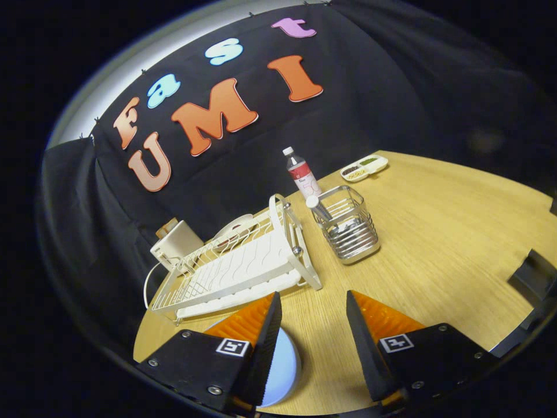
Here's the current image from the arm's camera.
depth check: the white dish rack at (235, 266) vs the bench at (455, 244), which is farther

the white dish rack

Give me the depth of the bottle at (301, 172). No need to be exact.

524 mm

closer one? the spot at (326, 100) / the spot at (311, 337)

the spot at (311, 337)

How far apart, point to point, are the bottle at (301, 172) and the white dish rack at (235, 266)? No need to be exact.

343 mm

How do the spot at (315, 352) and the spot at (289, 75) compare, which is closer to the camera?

the spot at (315, 352)

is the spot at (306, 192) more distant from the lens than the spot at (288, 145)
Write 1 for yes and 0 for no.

0

